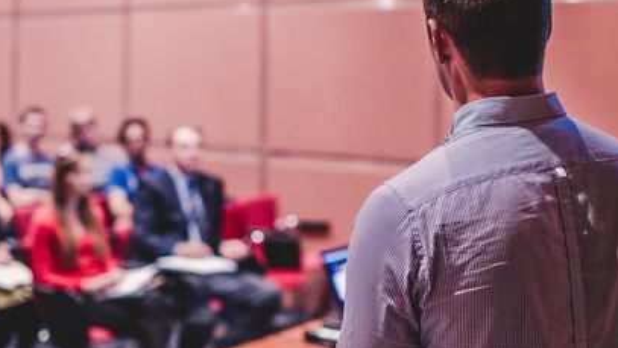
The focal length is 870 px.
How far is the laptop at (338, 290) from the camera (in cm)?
342.6
